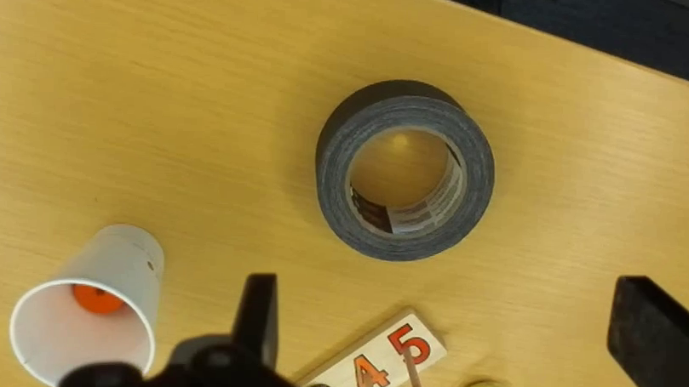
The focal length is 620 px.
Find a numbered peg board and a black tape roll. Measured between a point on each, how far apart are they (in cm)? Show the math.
Numbered peg board: pixel (404, 333), depth ≈ 51.8 cm
Black tape roll: pixel (399, 234), depth ≈ 44.2 cm
Difference in the image plane ≈ 8.6 cm
Depth difference = 51.8 − 44.2 = 7.6 cm
Total distance = √(difference in the image plane² + depth difference²) = √(8.6² + 7.6²) = 11.5 cm
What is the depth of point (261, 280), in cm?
14.6
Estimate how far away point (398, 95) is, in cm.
40.5
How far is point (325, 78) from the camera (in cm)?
43.9
